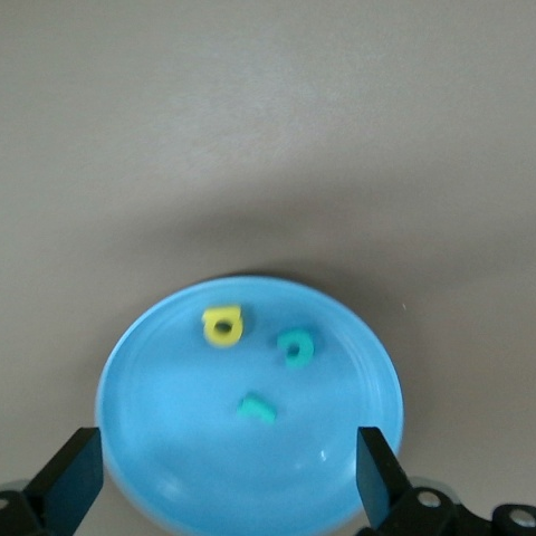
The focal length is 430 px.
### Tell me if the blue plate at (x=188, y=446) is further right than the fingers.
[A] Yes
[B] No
B

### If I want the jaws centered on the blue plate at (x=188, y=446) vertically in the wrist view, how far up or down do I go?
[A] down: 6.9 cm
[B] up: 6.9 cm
A

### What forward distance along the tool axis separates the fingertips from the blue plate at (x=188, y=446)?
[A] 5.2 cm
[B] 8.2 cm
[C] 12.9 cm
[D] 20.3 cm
C

